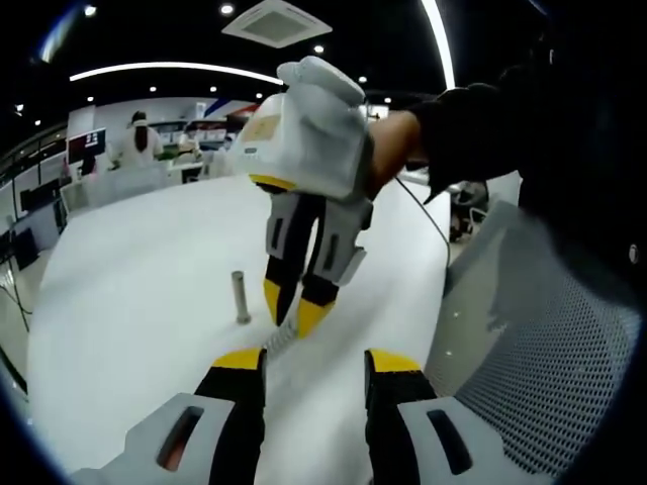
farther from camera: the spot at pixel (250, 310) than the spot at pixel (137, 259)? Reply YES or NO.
NO

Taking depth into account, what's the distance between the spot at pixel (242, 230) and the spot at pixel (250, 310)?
24.6 centimetres

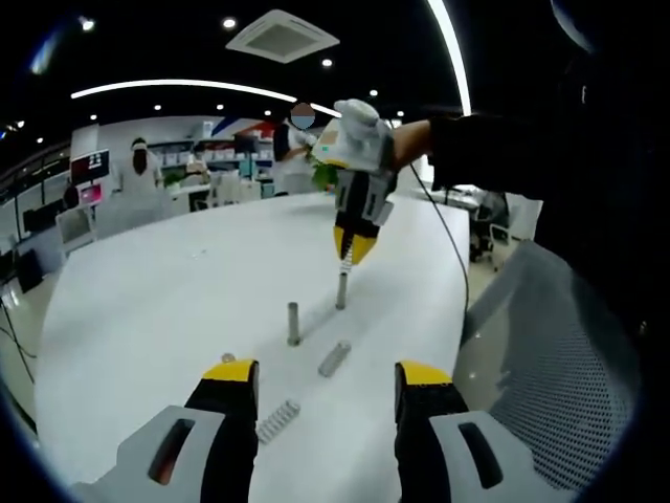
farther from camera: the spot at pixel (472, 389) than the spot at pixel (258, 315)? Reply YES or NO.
NO

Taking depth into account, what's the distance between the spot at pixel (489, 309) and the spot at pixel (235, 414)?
36.2 centimetres

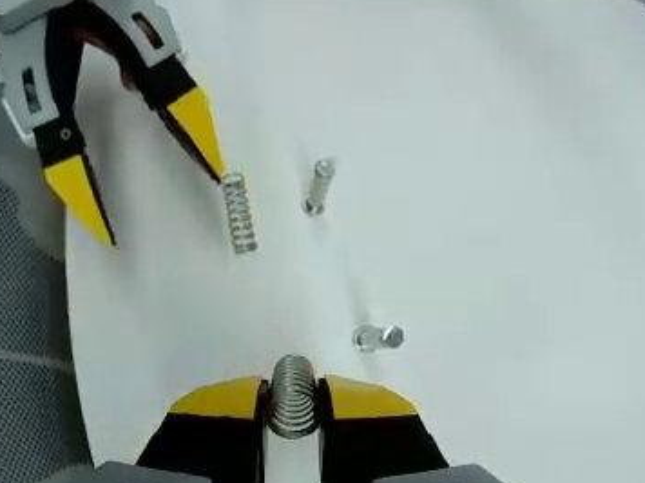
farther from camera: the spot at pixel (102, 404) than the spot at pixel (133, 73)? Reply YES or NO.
YES

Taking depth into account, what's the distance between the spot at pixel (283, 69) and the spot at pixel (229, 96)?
5.2 centimetres

